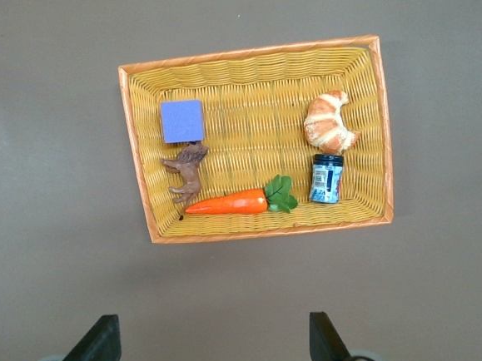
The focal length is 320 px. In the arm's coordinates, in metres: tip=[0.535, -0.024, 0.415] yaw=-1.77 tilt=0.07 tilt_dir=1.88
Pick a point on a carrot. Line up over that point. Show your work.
Carrot: pixel (228, 202)
Going straight down, the gripper lands at: (243, 202)
Error right in the image ≈ -0.025 m
Error up in the image ≈ -0.001 m
Image right, in the arm's axes = (cos(yaw), sin(yaw)) = (cos(-1.77), sin(-1.77)) = (-0.198, -0.980)
Image up, in the arm's axes = (-sin(yaw), cos(yaw)) = (0.980, -0.198)
Move = error right × image right + error up × image up = -0.025 × (-0.198, -0.980) + (-0.001) × (0.980, -0.198) = (0.004, 0.025) m
Target = tip + move = (0.535, -0.024) + (0.004, 0.025) = (0.539, 0.001) m
Length of the move = √(0.004² + 0.025²) = 0.025 m
Lined up to begin with (within 0.02 m)? 0.025 ≥ 0.02, so no
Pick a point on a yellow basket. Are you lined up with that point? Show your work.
Yellow basket: pixel (140, 150)
Going straight down, the gripper lands at: (243, 202)
Error right in the image ≈ -0.159 m
Error up in the image ≈ 0.088 m
Image right, in the arm's axes = (cos(yaw), sin(yaw)) = (cos(-1.77), sin(-1.77)) = (-0.198, -0.980)
Image up, in the arm's axes = (-sin(yaw), cos(yaw)) = (0.980, -0.198)
Move = error right × image right + error up × image up = -0.159 × (-0.198, -0.980) + 0.088 × (0.980, -0.198) = (0.118, 0.138) m
Target = tip + move = (0.535, -0.024) + (0.118, 0.138) = (0.653, 0.114) m
Length of the move = √(0.118² + 0.138²) = 0.182 m
Lined up (within 0.02 m)? 0.182 ≥ 0.02, so no
